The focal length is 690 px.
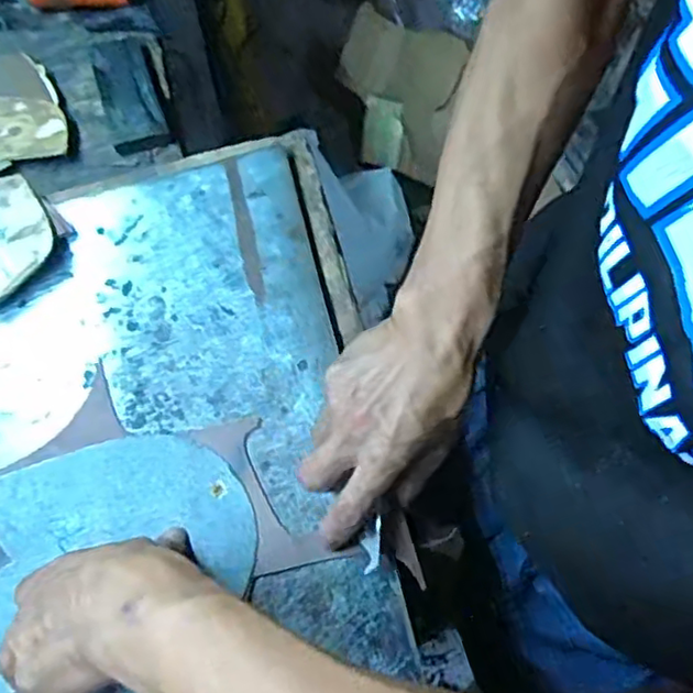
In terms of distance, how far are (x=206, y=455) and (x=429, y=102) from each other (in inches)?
55.18

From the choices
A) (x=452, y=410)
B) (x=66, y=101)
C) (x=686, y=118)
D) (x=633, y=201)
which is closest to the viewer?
(x=686, y=118)

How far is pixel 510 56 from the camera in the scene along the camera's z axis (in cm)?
37.0

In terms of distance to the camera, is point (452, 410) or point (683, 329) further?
point (452, 410)

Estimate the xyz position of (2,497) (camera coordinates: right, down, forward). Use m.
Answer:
(-0.232, 0.103, 0.473)

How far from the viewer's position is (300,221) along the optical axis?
550 millimetres

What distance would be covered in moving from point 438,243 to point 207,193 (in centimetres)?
25.0

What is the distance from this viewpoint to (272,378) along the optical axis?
49.7 centimetres

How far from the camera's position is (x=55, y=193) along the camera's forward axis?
23.54 inches

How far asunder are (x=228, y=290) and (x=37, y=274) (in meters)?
0.152

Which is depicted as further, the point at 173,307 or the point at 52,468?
the point at 173,307

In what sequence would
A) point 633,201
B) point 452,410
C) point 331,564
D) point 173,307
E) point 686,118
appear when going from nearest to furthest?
point 686,118 < point 633,201 < point 452,410 < point 331,564 < point 173,307

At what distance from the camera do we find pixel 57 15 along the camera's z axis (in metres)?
0.764

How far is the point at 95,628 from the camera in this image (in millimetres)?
304

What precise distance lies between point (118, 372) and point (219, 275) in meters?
0.105

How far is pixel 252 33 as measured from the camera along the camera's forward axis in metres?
1.776

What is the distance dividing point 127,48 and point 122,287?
12.16 inches

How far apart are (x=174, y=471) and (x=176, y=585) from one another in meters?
0.180

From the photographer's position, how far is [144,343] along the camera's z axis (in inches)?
20.59

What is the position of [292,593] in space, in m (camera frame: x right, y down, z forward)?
(-0.034, 0.156, 0.431)

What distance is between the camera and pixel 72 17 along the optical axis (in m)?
0.759

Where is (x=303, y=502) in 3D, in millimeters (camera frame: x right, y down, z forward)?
(-28, 104, 457)

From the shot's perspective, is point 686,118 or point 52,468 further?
point 52,468
